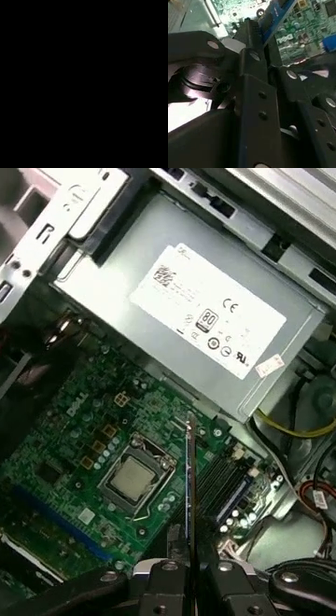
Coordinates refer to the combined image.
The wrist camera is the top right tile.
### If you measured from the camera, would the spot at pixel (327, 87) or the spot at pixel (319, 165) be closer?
spot at pixel (319, 165)

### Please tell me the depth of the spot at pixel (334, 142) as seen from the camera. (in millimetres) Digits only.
92

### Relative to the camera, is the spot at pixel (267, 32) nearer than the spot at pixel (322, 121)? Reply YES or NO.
NO

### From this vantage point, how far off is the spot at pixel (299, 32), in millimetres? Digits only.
363

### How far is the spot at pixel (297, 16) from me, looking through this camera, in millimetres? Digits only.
350

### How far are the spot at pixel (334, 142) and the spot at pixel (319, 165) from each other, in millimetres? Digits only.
14

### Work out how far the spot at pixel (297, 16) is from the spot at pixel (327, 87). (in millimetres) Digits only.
109

